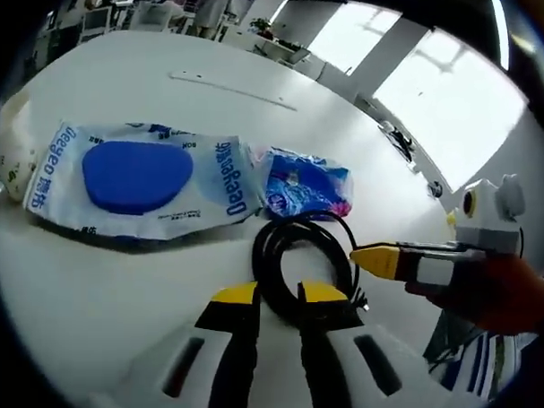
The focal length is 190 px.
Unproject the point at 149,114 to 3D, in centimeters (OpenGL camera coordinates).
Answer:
(-15.4, 10.9, -17.8)

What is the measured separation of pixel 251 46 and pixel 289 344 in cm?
350.0

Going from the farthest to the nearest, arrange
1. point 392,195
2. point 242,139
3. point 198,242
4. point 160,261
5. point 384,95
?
1. point 384,95
2. point 392,195
3. point 242,139
4. point 198,242
5. point 160,261

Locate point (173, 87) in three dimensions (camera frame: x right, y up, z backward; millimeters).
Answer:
(-162, 186, -232)

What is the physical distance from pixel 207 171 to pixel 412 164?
1.482 m

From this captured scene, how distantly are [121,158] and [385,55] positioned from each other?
3376mm

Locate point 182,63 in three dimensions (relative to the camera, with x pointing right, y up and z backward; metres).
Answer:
(-0.208, 0.316, -0.303)

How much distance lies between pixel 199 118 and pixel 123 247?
18.3 centimetres

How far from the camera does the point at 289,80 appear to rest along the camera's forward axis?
58.7 cm

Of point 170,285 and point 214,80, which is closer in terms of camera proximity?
point 170,285

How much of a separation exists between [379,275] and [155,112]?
0.302 metres

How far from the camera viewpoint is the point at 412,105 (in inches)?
67.32

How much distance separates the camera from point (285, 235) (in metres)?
0.164

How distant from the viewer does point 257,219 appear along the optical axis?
0.569 feet

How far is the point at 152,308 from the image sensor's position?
3.54 inches

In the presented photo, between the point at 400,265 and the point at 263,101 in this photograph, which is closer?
the point at 400,265

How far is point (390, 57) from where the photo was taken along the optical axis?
69.40 inches

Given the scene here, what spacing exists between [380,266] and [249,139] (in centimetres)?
21.3

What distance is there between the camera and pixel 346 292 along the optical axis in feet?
0.531

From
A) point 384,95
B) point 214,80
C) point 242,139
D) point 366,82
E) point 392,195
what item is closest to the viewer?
point 242,139

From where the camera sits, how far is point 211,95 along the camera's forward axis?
0.266 m

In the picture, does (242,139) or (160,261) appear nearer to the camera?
(160,261)

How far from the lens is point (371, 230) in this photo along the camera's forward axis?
0.259 metres
